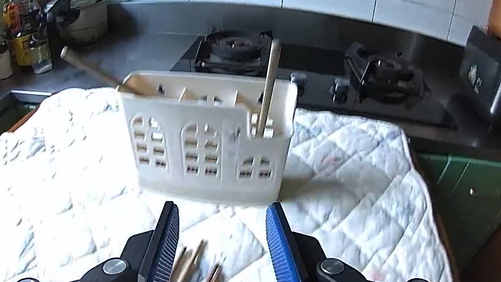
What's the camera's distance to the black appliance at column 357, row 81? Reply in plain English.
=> 75.2cm from the camera.
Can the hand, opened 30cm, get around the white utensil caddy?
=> Yes.
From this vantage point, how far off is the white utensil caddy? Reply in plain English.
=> 32.7cm or so.
